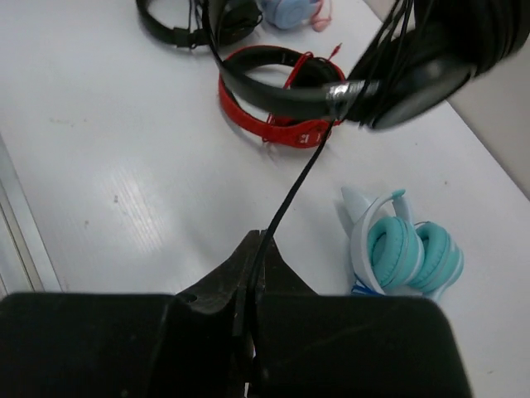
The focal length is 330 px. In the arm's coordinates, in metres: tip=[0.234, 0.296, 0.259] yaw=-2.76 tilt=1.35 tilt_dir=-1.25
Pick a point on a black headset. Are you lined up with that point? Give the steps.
Black headset: at (406, 74)
Where the gripper would land if lowered straight down: (209, 310)
Offset right in the picture ≈ 0.075 m
Offset up in the picture ≈ 0.094 m
Picture right, in the arm's axes = (cos(yaw), sin(yaw)) = (cos(-2.76), sin(-2.76)) = (-0.928, -0.372)
Picture up, in the arm's axes = (-sin(yaw), cos(yaw)) = (0.372, -0.928)
Move = offset right × picture right + offset up × picture up = 0.075 × (-0.928, -0.372) + 0.094 × (0.372, -0.928) = (-0.035, -0.115) m
New position = tip + move = (0.234, 0.296) + (-0.035, -0.115) = (0.199, 0.181) m
Distance to move = √((-0.035)² + (-0.115)²) = 0.120 m
Lined up (within 0.02 m)? 0.120 ≥ 0.02, so no
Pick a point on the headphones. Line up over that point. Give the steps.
Headphones: at (394, 253)
Where the gripper would land if lowered straight down: (209, 310)
Offset right in the picture ≈ 0.195 m
Offset up in the picture ≈ 0.059 m
Picture right, in the arm's axes = (cos(yaw), sin(yaw)) = (cos(-2.76), sin(-2.76)) = (-0.928, -0.372)
Picture up, in the arm's axes = (-sin(yaw), cos(yaw)) = (0.372, -0.928)
Move = offset right × picture right + offset up × picture up = 0.195 × (-0.928, -0.372) + 0.059 × (0.372, -0.928) = (-0.159, -0.127) m
New position = tip + move = (0.234, 0.296) + (-0.159, -0.127) = (0.075, 0.169) m
Distance to move = √((-0.159)² + (-0.127)²) = 0.203 m
Already lined up (within 0.02 m)? 0.203 ≥ 0.02, so no
